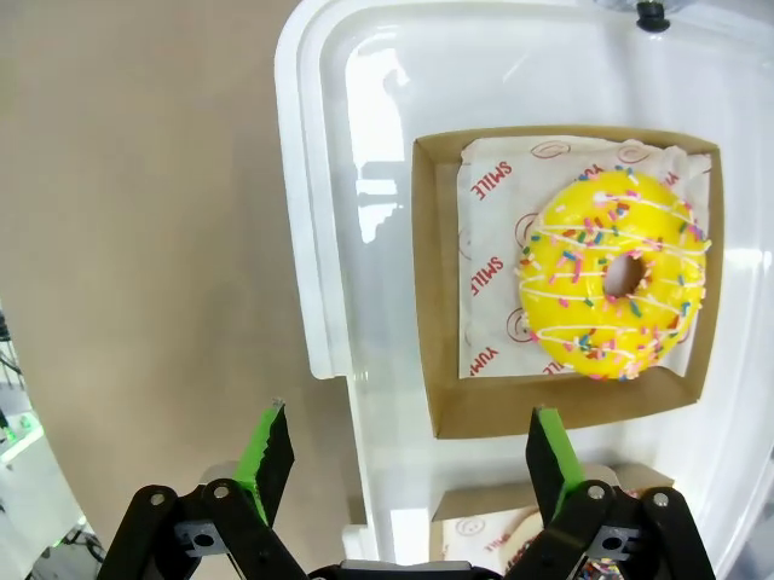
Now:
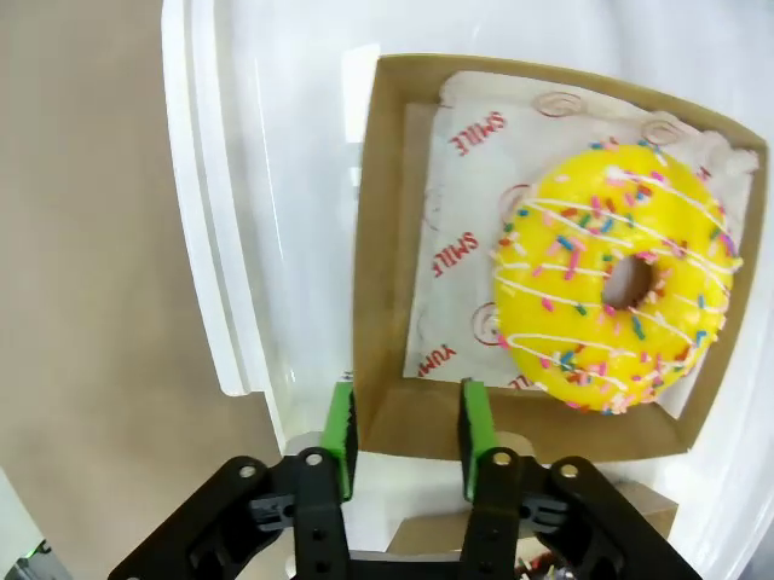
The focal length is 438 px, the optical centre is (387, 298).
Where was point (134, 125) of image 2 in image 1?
[233, 156]
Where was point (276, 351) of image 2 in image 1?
[356, 347]
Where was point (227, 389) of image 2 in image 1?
[318, 374]
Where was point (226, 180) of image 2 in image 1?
[328, 213]
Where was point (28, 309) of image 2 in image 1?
[112, 310]
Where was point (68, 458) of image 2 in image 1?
[135, 446]
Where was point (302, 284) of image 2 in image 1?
[379, 295]
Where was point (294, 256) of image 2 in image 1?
[373, 273]
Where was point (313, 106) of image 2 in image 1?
[394, 156]
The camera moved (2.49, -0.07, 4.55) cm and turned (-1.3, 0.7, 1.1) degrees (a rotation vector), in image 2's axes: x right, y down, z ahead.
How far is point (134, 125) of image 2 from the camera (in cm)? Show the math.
Match in image 1: (233, 156)
Lens distortion: too large to triangulate
Depth ≈ 14.9 cm
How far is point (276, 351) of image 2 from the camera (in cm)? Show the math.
Match in image 1: (356, 347)
Lens distortion: small
With the camera's turn undone = (356, 347) rotated by (1.3, -0.7, -1.1) degrees = (352, 338)
Parallax in x = 352 - 276 = 76 px
Pixels from centre = 352 - 387 = -35 px
Depth = (focal length × move right - pixels from centre × move ahead) / parallax = (438 × 2.49 - (-35) × 4.55) / 76 = (1090.62 - (-159.25)) / 76 = 1249.87 / 76 = 16.4 cm
